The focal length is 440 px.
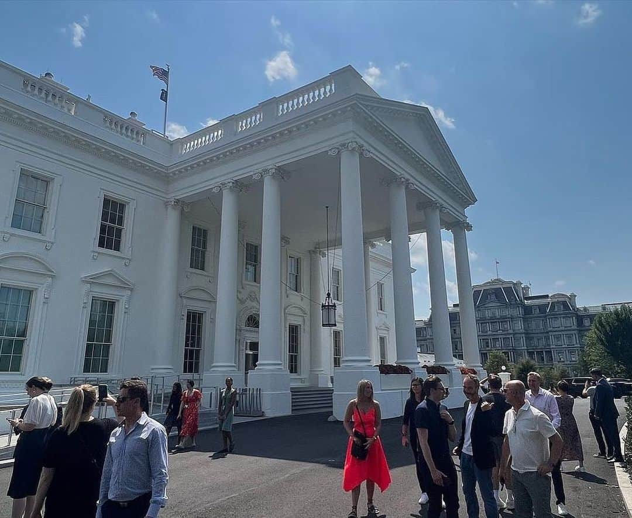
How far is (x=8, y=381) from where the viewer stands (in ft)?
45.3

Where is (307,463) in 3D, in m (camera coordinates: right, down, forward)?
(-0.16, 3.85, 8.22)

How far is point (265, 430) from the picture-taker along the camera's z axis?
481 inches

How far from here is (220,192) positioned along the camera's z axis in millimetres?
18781

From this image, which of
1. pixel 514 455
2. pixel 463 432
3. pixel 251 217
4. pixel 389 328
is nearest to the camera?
pixel 514 455

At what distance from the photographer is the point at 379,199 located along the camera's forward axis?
69.7 feet

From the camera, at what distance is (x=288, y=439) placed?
10.7 m

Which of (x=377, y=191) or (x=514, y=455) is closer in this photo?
(x=514, y=455)

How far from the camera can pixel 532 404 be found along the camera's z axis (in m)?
6.34

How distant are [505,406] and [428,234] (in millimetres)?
15200

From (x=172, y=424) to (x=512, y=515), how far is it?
805cm

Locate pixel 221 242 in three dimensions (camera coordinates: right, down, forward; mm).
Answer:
(-3793, -646, 17578)

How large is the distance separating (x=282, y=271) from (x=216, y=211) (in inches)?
214

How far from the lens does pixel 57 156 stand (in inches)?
631

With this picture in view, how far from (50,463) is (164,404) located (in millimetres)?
13406

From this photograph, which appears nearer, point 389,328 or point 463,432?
point 463,432

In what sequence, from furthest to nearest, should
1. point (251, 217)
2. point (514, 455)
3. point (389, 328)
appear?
1. point (389, 328)
2. point (251, 217)
3. point (514, 455)

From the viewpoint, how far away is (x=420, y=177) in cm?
1955

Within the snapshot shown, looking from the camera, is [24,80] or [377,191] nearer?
[24,80]

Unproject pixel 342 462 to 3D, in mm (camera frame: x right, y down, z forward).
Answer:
(489, 3830, 8227)

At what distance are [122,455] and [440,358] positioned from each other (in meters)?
17.5

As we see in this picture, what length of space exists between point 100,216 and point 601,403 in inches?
667

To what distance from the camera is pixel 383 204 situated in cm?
2184
